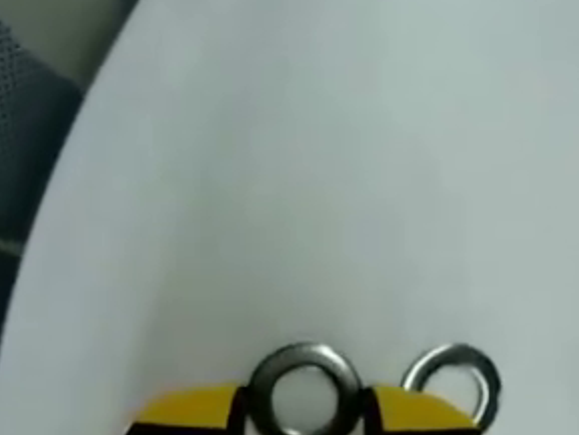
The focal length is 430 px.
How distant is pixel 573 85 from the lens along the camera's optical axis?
0.508 feet

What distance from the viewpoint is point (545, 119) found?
0.150 m

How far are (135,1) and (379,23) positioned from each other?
0.425ft

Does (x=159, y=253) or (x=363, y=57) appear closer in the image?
(x=159, y=253)

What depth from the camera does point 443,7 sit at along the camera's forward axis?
0.549 feet

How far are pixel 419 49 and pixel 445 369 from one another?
4.86 inches

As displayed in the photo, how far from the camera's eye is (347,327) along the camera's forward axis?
0.129 meters

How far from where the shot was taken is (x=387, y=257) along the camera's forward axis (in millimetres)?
135

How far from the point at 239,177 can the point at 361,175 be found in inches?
1.65

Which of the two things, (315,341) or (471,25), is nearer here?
(315,341)

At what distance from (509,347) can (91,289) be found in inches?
5.67

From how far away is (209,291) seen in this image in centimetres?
13.4

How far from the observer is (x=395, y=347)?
127 mm

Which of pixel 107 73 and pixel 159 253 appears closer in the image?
pixel 159 253

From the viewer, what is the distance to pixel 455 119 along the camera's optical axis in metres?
0.150

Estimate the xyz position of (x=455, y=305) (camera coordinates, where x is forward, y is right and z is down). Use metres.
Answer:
(0.130, 0.054, 0.029)

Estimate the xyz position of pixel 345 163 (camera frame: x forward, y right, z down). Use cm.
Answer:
(14.5, 1.9, -1.9)

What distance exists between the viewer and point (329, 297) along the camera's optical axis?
13.2 centimetres

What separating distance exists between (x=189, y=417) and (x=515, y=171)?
0.136 m

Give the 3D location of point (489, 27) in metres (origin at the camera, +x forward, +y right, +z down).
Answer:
(0.164, 0.091, -0.086)

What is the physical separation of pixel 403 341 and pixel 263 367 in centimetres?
4.5
